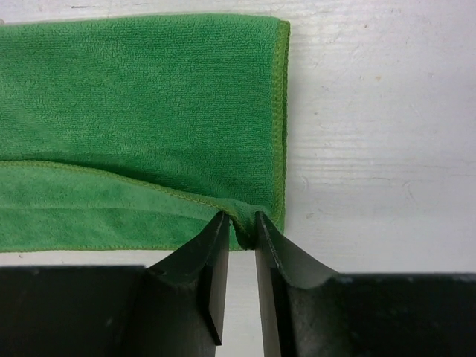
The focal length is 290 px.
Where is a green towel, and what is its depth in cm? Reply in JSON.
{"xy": [143, 123], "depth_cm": 17.1}
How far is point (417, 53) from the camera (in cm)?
15.3
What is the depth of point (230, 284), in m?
0.213
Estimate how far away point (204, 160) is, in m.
0.176
